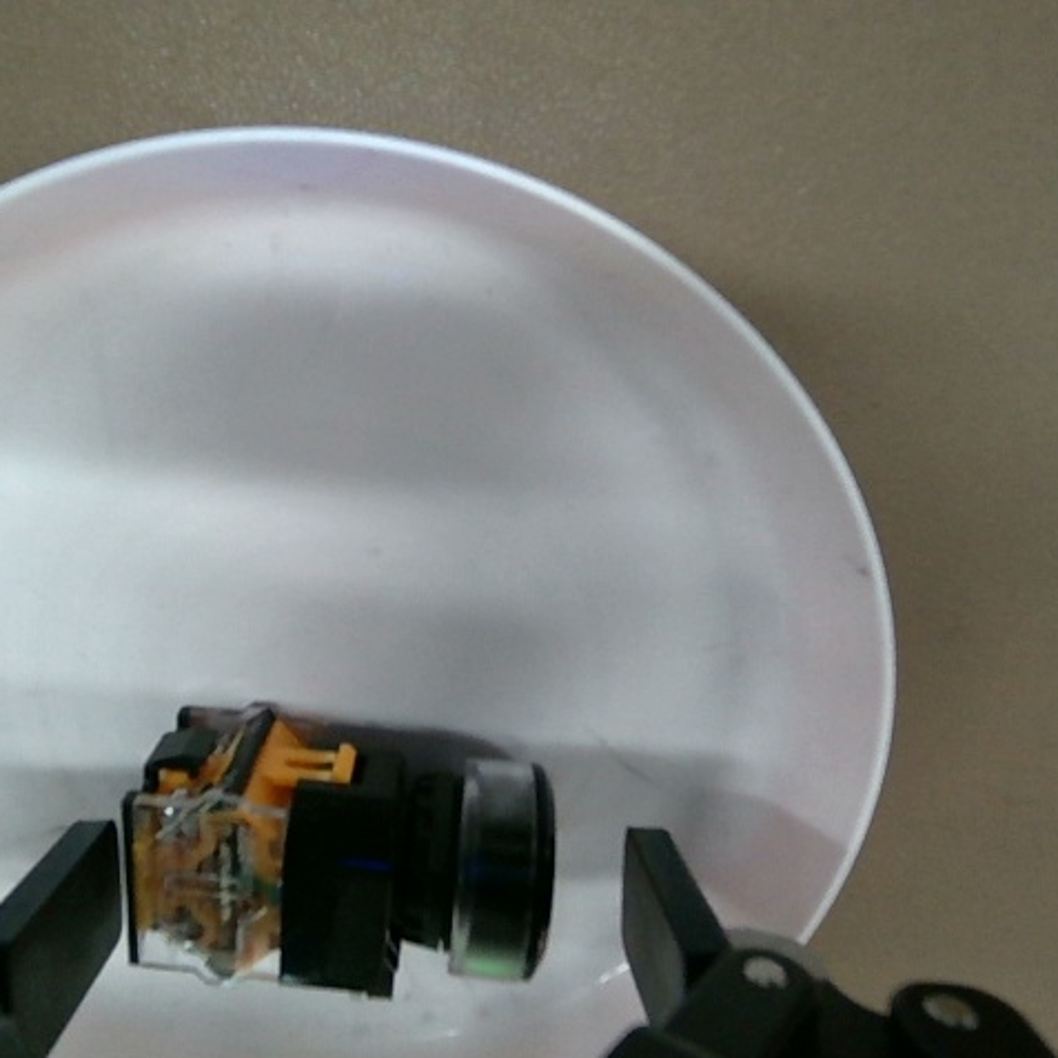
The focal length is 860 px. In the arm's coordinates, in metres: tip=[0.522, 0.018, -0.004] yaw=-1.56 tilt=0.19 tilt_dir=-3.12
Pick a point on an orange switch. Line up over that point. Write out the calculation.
Orange switch: pixel (331, 877)
Where the gripper would land: (379, 848)
Error right in the image ≈ -0.006 m
Error up in the image ≈ 0.016 m, after correcting for the viewing angle (in raw pixels, the point is below the landing spot)
Image right, in the arm's axes = (cos(yaw), sin(yaw)) = (cos(-1.56), sin(-1.56)) = (0.011, -1.000)
Image up, in the arm's axes = (-sin(yaw), cos(yaw)) = (1.000, 0.011)
Move = error right × image right + error up × image up = -0.006 × (0.011, -1.000) + 0.016 × (1.000, 0.011) = (0.016, 0.006) m
New position = tip + move = (0.522, 0.018) + (0.016, 0.006) = (0.538, 0.024) m
Distance to move = √(0.016² + 0.006²) = 0.017 m
Lined up to begin with (within 0.02 m)? 0.017 < 0.02, so yes
